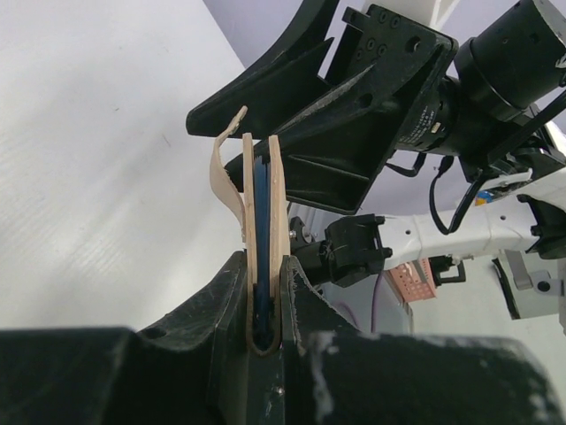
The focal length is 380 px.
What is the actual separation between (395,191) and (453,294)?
2050mm

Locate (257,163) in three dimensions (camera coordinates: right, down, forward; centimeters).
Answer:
(-0.9, -1.8, 13.8)

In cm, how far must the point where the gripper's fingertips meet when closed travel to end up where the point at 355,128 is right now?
9.0

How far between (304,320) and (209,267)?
0.372 meters

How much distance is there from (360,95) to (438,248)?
0.357 meters

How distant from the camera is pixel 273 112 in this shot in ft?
0.802

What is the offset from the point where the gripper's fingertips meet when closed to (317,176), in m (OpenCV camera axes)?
(0.024, -0.038, 0.060)

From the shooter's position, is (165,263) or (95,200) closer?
(95,200)

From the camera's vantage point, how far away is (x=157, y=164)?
0.426m

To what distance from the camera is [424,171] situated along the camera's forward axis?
778 millimetres

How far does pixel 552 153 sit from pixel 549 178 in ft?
0.158

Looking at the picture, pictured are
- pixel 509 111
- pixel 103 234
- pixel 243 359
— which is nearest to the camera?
pixel 243 359

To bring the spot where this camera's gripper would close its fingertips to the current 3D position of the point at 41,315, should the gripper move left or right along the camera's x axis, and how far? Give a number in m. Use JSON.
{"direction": "left", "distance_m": 0.170}

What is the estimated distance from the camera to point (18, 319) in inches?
10.30

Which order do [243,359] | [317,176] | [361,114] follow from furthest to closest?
[317,176], [361,114], [243,359]

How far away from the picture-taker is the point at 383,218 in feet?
1.674

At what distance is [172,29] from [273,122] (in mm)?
379

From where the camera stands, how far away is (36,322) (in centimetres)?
27.1

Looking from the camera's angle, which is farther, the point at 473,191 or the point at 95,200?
the point at 95,200

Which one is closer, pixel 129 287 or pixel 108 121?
pixel 129 287

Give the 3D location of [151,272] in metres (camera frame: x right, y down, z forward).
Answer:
(-0.127, 0.058, 0.370)

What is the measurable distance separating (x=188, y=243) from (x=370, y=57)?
0.957 ft

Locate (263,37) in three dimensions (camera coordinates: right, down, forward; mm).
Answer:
(-34, -311, 684)

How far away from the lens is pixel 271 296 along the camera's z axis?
11.9cm

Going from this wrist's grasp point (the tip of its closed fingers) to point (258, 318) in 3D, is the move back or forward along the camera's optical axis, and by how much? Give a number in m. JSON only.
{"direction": "back", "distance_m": 0.034}

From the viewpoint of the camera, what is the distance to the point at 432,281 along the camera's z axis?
1071 mm

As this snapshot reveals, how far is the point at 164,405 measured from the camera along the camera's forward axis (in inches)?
1.96
